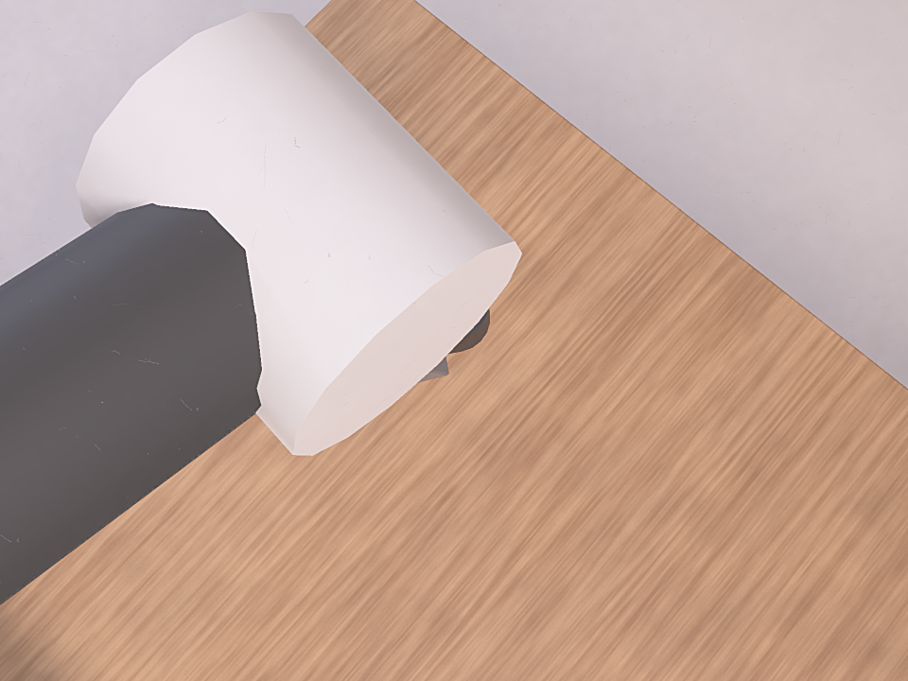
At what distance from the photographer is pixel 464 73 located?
97.1 centimetres

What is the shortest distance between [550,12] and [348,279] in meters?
1.403

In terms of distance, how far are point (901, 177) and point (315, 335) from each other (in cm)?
143.4

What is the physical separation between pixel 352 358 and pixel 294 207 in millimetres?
50

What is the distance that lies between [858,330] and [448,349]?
4.040 ft

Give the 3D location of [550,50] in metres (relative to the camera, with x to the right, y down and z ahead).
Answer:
(0.136, -0.408, 1.656)

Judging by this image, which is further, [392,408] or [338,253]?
[392,408]

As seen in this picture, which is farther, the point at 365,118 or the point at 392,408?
the point at 392,408

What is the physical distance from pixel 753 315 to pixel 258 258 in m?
0.632

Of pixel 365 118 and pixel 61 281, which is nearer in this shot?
pixel 61 281

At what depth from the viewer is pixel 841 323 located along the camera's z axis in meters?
1.555

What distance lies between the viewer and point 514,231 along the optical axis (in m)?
0.935

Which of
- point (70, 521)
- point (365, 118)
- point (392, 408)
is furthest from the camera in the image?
point (392, 408)

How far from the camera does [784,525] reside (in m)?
0.876

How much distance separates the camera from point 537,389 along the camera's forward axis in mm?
901

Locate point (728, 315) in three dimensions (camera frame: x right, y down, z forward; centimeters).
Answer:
(21.4, -2.0, 91.8)

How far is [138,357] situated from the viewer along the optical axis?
344mm

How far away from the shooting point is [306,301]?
0.355 metres

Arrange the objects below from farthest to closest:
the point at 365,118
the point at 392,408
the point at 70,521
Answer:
the point at 392,408 > the point at 365,118 > the point at 70,521

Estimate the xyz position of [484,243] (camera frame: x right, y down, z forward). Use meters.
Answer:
(0.010, -0.030, 0.370)

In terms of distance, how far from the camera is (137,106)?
1.213 feet

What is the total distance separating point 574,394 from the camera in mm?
900

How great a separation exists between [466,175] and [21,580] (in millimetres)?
650
